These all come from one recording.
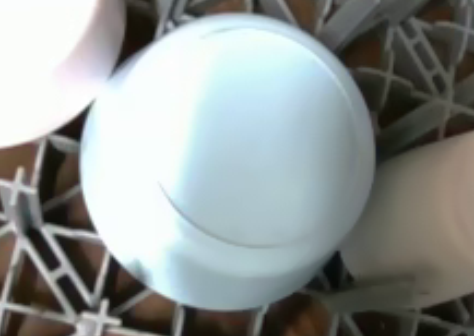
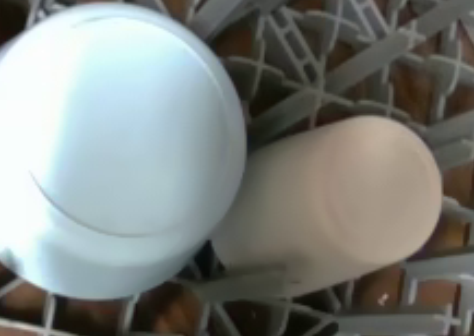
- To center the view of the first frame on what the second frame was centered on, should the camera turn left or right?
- right
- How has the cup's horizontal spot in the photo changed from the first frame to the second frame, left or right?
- left
